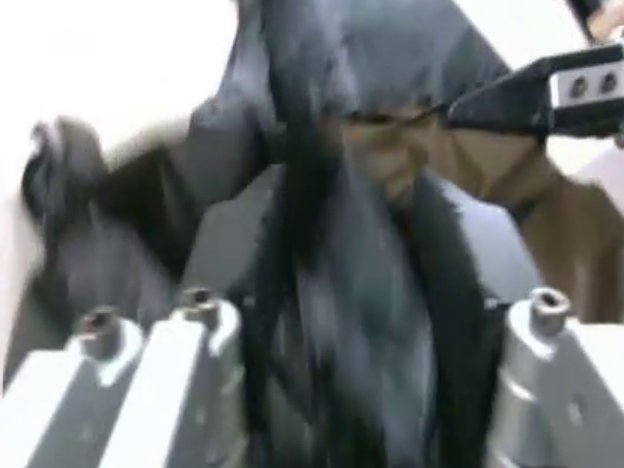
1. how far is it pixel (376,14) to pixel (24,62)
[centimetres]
About 29.6 centimetres apart.
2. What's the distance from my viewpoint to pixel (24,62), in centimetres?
Somewhere near 35.4 centimetres.
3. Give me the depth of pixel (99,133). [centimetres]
About 37.7 centimetres from the camera.
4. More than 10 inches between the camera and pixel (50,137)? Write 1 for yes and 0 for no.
1
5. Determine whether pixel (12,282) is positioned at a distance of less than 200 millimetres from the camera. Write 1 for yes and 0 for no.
0
